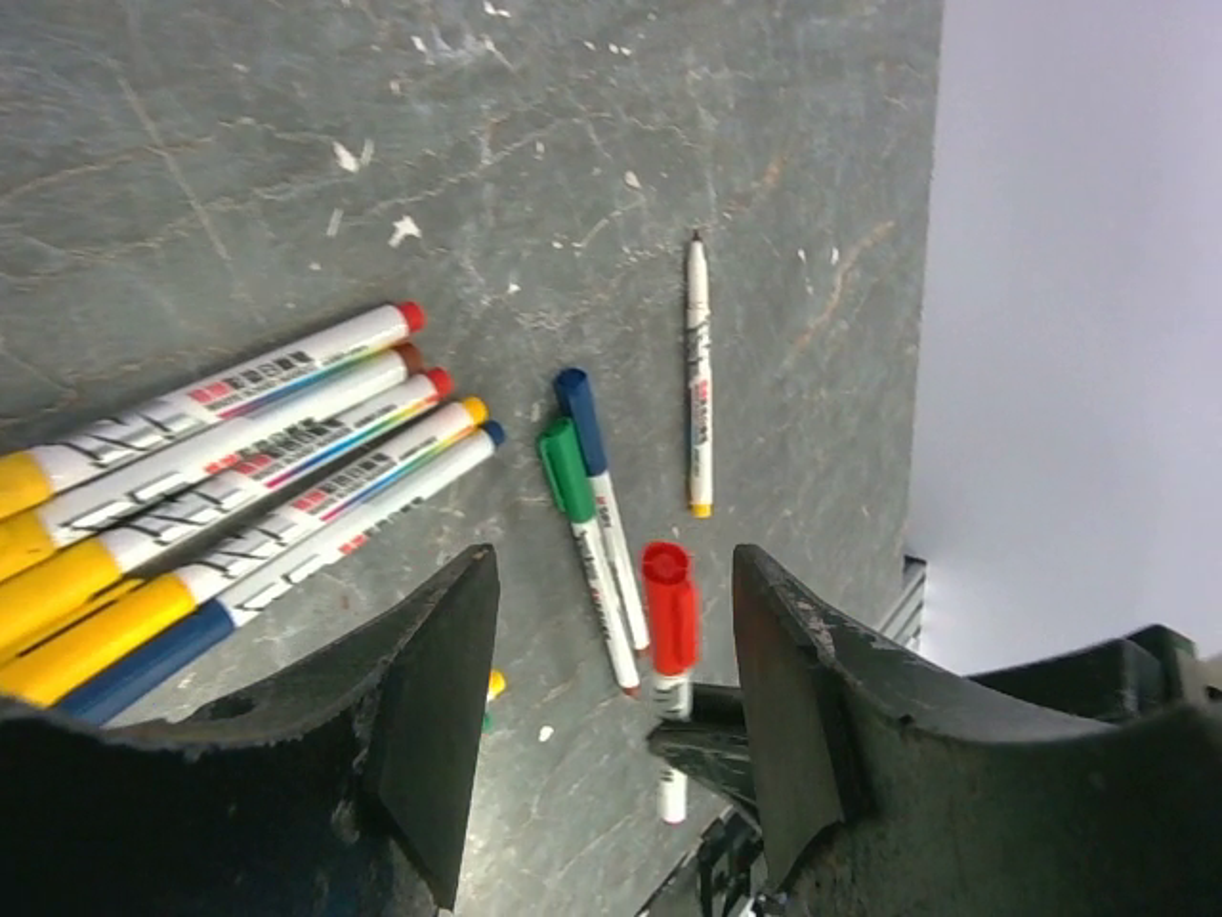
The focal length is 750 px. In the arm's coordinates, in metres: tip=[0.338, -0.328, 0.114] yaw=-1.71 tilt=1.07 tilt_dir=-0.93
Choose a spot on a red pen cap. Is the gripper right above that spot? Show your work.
Red pen cap: at (673, 600)
Where the gripper would land: (348, 487)
Error right in the image ~ 0.022 m
Error up in the image ~ -0.017 m
Image right, in the arm's axes = (cos(yaw), sin(yaw)) = (cos(-1.71), sin(-1.71)) = (-0.139, -0.990)
Image up, in the arm's axes = (-sin(yaw), cos(yaw)) = (0.990, -0.139)
Move = error right * image right + error up * image up = 0.022 * (-0.139, -0.990) + (-0.017) * (0.990, -0.139) = (-0.020, -0.019) m
Target = tip + move = (0.338, -0.328) + (-0.020, -0.019) = (0.318, -0.347) m
Length of the move = sqrt((-0.020)**2 + (-0.019)**2) = 0.028 m
Lined up (within 0.02 m)? 0.028 >= 0.02, so no
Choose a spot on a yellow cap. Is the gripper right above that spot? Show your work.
Yellow cap: at (23, 478)
Where the gripper would land: (348, 487)
Error right in the image ~ -0.070 m
Error up in the image ~ 0.016 m
Image right, in the arm's axes = (cos(yaw), sin(yaw)) = (cos(-1.71), sin(-1.71)) = (-0.139, -0.990)
Image up, in the arm's axes = (-sin(yaw), cos(yaw)) = (0.990, -0.139)
Move = error right * image right + error up * image up = -0.070 * (-0.139, -0.990) + 0.016 * (0.990, -0.139) = (0.026, 0.067) m
Target = tip + move = (0.338, -0.328) + (0.026, 0.067) = (0.364, -0.261) m
Length of the move = sqrt(0.026**2 + 0.067**2) = 0.072 m
Lined up (within 0.02 m)? 0.072 >= 0.02, so no
